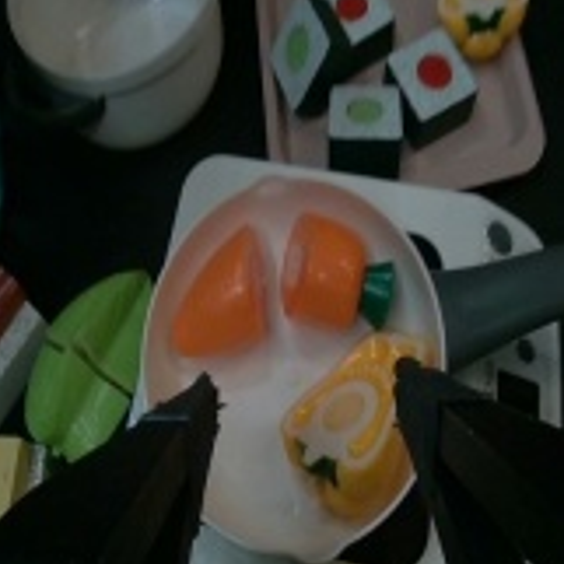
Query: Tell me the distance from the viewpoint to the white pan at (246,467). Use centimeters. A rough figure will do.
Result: approx. 21cm
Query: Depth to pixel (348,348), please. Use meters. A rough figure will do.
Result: approx. 0.23m
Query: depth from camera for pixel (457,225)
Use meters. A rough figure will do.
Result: approx. 0.26m
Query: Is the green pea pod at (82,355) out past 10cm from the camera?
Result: yes
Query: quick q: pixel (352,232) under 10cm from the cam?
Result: no
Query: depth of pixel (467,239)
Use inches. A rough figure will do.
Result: approx. 10in
